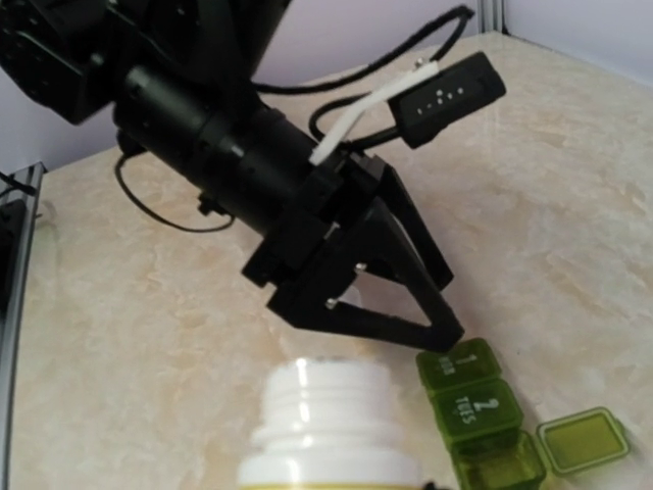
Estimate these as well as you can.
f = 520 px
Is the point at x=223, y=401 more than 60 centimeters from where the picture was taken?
no
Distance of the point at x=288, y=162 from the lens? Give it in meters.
about 0.244 meters
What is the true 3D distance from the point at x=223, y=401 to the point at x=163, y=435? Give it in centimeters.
about 4.1 centimeters
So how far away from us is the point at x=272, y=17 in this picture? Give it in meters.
about 0.209 meters
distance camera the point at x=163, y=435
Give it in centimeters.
about 28.7 centimeters
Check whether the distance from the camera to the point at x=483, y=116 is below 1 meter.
yes
